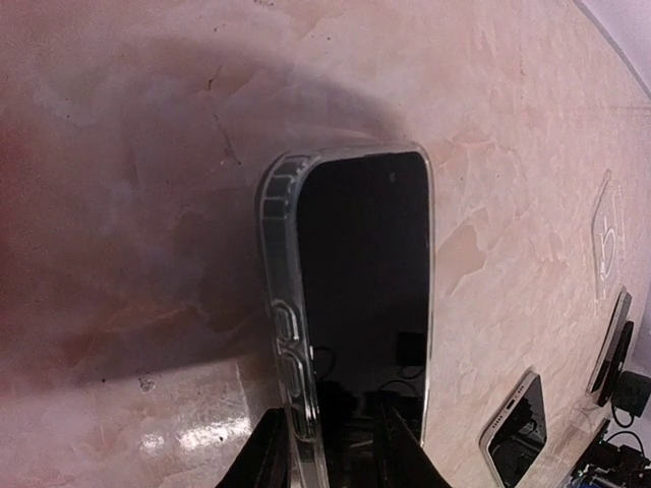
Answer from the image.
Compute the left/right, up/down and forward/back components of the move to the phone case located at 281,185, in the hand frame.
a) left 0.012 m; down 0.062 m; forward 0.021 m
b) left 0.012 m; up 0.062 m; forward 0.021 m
b
